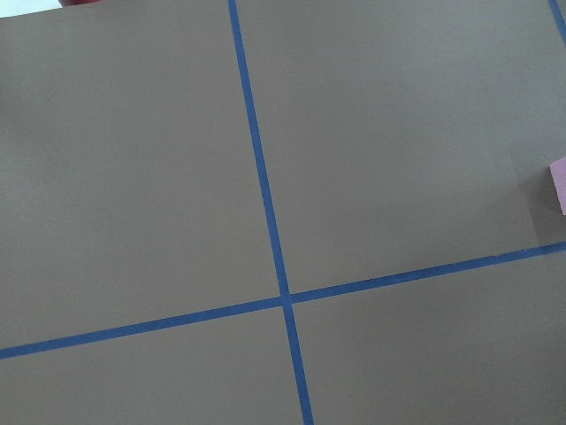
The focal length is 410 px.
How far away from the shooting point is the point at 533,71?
0.492 metres

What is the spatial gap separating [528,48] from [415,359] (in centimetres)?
39.4

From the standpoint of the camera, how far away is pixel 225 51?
1.616 ft

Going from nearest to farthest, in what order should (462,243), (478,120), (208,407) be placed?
1. (208,407)
2. (462,243)
3. (478,120)

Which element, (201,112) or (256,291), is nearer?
(256,291)

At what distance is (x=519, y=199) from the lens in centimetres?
46.0

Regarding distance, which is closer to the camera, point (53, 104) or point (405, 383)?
point (405, 383)

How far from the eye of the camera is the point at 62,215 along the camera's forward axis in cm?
45.1

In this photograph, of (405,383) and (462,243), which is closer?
(405,383)

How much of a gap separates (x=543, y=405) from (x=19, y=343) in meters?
0.543

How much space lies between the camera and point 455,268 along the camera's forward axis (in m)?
0.444

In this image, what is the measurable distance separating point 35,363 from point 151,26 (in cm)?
40.1

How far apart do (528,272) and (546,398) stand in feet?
0.424

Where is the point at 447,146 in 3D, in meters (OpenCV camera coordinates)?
(0.189, -0.078, 0.472)

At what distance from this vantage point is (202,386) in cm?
41.7

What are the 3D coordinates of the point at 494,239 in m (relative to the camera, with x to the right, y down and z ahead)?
(0.233, 0.028, 0.451)

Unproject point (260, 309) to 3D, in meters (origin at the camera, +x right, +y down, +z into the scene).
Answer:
(-0.024, 0.100, 0.433)

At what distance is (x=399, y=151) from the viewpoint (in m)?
0.470

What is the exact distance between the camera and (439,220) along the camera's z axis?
455 mm

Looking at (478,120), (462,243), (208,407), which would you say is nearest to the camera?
(208,407)

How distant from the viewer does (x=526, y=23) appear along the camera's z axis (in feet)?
1.655

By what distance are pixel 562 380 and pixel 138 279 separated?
0.456m

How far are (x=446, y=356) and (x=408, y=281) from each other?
0.085m
